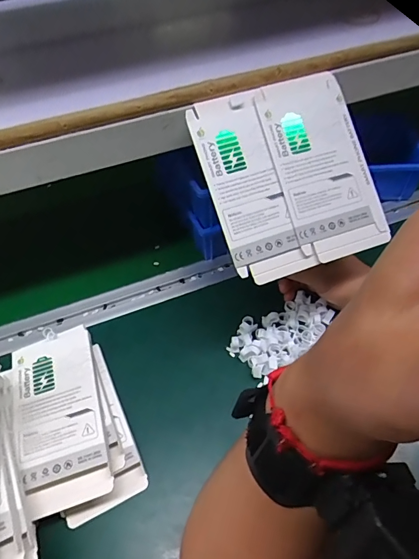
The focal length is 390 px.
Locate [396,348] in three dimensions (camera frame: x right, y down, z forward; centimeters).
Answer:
(5.0, 1.9, 10.5)

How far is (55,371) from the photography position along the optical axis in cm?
38.2

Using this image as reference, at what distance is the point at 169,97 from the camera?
0.336m

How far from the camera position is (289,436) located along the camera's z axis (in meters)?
0.166

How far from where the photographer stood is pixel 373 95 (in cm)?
41.4

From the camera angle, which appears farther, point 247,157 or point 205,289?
point 205,289

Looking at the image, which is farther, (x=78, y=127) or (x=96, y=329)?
(x=96, y=329)

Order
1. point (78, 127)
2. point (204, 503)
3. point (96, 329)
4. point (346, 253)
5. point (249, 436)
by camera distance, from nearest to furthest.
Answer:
1. point (249, 436)
2. point (204, 503)
3. point (78, 127)
4. point (346, 253)
5. point (96, 329)

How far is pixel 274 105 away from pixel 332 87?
0.067 m

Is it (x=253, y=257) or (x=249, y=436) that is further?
(x=253, y=257)

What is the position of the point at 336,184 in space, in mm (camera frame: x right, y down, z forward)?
(117, -87, 361)

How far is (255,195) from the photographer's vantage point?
1.148ft

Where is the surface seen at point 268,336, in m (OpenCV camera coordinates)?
(0.064, 0.062, 0.426)

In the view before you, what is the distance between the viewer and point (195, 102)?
345mm

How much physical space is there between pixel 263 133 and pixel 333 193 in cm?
8.4

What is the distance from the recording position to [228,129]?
0.349 m

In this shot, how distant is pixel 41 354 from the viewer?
1.292ft

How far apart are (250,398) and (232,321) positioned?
0.861ft

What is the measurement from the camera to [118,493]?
0.353 metres

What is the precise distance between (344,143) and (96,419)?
0.339 metres

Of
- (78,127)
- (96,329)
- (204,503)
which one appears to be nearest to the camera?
(204,503)

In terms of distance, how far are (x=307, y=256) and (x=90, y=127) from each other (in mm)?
216

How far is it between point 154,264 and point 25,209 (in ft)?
0.688
